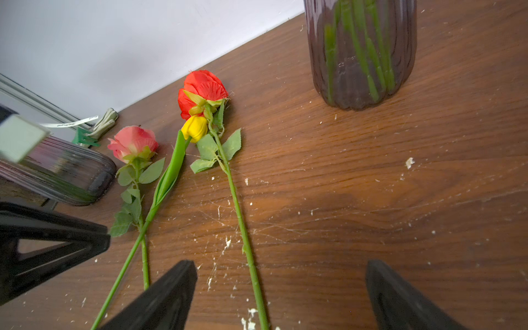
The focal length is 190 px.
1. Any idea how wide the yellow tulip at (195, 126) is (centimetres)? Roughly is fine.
5 centimeters
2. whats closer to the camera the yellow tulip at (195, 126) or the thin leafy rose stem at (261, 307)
the thin leafy rose stem
